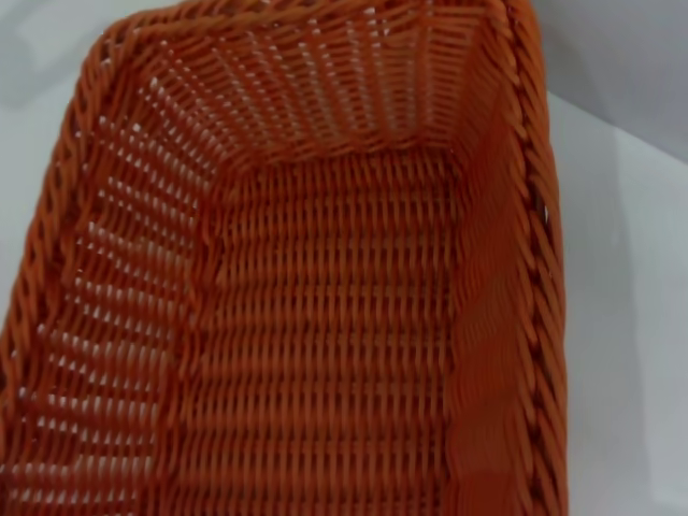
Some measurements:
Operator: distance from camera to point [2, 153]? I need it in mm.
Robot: about 425 mm
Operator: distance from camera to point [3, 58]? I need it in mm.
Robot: about 460 mm
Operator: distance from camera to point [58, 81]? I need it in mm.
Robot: about 436 mm
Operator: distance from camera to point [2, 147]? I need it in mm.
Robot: about 426 mm
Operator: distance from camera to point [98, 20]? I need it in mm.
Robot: about 448 mm
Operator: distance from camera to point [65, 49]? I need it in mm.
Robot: about 446 mm
